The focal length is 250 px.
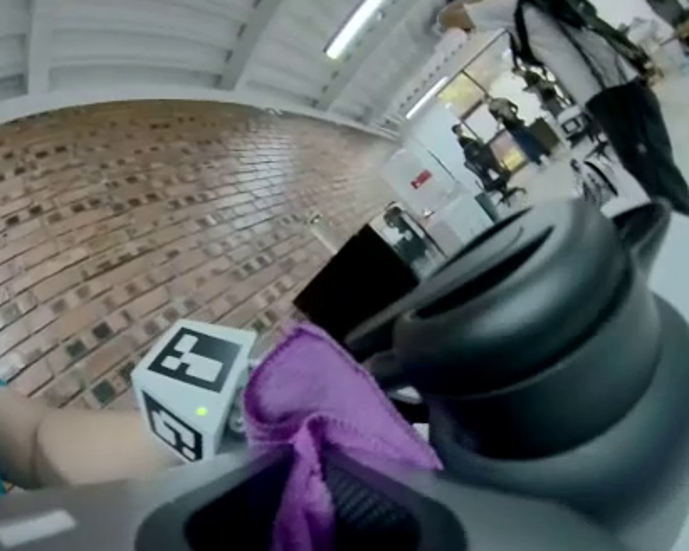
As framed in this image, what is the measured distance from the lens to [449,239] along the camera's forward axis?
1.513m

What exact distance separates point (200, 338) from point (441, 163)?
6.116 metres

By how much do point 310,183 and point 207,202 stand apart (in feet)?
2.473

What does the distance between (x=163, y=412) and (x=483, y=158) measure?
476.9 cm

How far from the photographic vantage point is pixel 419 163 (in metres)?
1.524

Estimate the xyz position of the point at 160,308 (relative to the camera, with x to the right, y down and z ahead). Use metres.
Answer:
(-0.485, 0.071, 0.564)

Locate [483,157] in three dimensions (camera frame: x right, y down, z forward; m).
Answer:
(2.186, -1.905, 3.792)

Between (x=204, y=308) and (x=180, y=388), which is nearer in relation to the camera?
(x=180, y=388)

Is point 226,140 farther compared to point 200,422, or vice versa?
point 226,140

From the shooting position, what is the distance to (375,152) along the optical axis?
345.3 centimetres

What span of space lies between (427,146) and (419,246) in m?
5.399

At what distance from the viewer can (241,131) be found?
1.428m

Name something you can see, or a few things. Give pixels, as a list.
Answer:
- purple cloth (308, 409)

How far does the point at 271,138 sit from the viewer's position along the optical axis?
1616mm

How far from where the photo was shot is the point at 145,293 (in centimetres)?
55.7

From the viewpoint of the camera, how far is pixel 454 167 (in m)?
5.206

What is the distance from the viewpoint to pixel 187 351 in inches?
5.43

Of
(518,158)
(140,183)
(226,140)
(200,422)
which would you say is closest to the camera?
(200,422)
